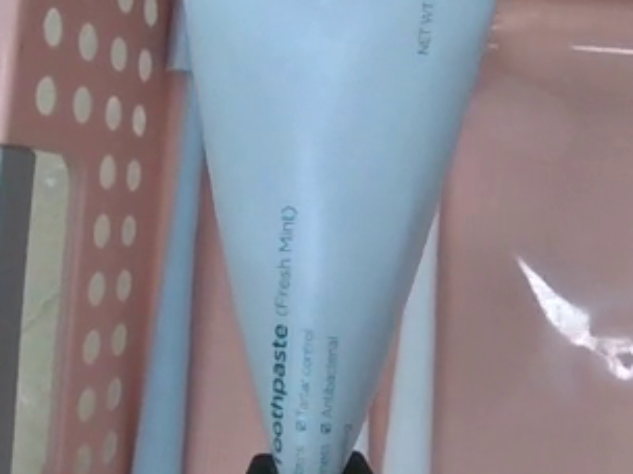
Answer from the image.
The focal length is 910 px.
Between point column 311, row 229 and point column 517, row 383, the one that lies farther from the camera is point column 517, row 383.
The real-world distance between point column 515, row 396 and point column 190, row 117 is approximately 11.8 centimeters.
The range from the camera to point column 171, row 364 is 24.8 centimeters.
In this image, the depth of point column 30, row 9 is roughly 18.7 centimeters.
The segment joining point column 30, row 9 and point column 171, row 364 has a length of 10.4 centimeters.
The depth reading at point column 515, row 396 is 24.5 centimeters.
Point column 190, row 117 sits 25.2 centimeters from the camera.
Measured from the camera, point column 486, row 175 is 24.6 centimeters away.
